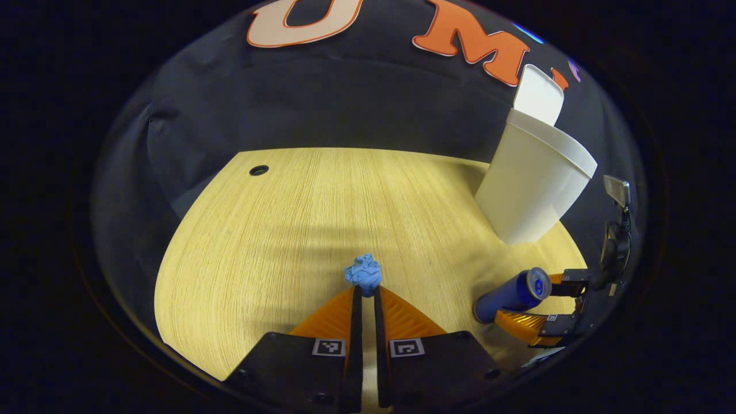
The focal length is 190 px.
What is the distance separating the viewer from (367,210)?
0.951 feet

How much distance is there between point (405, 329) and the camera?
0.244 ft

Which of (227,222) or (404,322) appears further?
(227,222)

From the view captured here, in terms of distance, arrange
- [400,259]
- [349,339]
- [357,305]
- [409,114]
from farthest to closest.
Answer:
[409,114] → [400,259] → [357,305] → [349,339]

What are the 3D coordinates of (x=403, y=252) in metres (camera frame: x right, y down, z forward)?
(0.049, 0.062, 0.237)

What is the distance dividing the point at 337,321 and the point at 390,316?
0.030m

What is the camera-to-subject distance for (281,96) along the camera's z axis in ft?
0.988

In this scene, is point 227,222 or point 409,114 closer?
point 227,222

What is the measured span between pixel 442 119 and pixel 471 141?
0.125 metres

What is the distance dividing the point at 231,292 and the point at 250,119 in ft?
1.354

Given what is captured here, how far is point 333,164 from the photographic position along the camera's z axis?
37.6cm

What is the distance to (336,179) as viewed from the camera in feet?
1.122

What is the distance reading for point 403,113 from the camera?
370mm

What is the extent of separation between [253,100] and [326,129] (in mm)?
203

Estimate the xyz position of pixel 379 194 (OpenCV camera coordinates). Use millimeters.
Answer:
(23, -33, 321)

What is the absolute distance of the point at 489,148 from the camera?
44.3 cm

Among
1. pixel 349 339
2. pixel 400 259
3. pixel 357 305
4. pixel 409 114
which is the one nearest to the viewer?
pixel 349 339

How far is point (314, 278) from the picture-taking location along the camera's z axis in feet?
0.640

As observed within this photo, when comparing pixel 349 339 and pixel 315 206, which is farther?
pixel 315 206

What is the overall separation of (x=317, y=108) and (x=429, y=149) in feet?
1.025

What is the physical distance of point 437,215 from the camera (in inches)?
11.68

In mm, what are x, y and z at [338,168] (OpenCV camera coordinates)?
(-59, -101, 368)

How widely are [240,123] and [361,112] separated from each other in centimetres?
29.9
